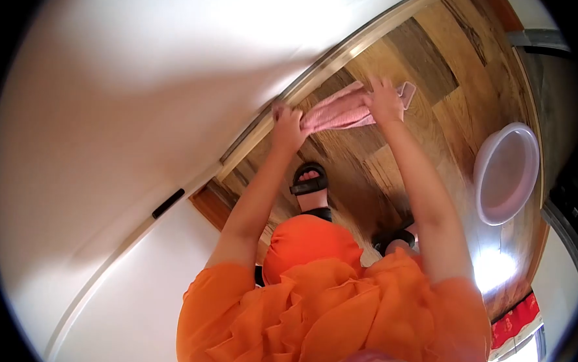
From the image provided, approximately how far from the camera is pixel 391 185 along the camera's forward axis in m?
0.517

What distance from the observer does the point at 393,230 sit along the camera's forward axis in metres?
0.577

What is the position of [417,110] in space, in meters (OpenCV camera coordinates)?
(0.328, -0.184, 0.411)

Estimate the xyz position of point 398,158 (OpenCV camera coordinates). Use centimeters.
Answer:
(19.1, -4.0, 31.2)

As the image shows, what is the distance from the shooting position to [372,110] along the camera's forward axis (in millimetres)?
365

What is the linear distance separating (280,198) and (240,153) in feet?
0.615

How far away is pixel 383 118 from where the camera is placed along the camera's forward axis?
1.091 feet

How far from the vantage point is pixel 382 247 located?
614mm

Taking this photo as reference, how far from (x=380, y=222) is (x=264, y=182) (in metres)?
0.408

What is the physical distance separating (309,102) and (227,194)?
0.407m

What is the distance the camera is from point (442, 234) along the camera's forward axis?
0.661ft

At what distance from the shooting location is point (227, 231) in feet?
1.079

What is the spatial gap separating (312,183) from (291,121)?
17.8cm

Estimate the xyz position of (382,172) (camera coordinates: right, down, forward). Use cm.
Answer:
(25.8, -2.3, 51.0)

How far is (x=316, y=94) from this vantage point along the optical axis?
46.5 centimetres

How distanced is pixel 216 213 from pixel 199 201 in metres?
0.072

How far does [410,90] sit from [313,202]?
401mm

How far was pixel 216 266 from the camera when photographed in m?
0.230
